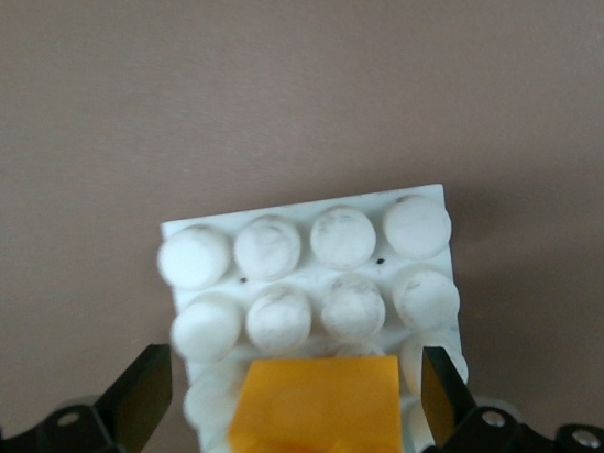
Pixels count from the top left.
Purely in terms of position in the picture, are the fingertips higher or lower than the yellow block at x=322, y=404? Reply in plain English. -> In the picture, the fingertips appear higher than the yellow block at x=322, y=404.
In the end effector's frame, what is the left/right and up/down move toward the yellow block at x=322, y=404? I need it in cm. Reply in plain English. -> Correction is 1.0 cm right and 1.5 cm down.
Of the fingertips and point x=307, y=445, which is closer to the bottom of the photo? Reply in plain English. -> Point x=307, y=445 is closer to the bottom edge than the fingertips.
